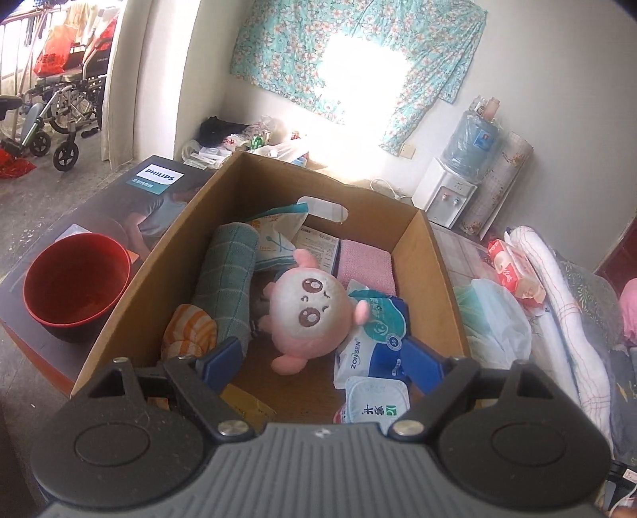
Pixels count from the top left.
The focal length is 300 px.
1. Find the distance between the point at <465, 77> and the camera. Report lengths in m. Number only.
1.39
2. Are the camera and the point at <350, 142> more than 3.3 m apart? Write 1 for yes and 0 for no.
0
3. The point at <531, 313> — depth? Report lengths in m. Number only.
0.57
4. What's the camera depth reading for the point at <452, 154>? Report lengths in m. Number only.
1.59
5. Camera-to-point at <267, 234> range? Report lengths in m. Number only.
0.39
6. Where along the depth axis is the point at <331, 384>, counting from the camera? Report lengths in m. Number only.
0.31
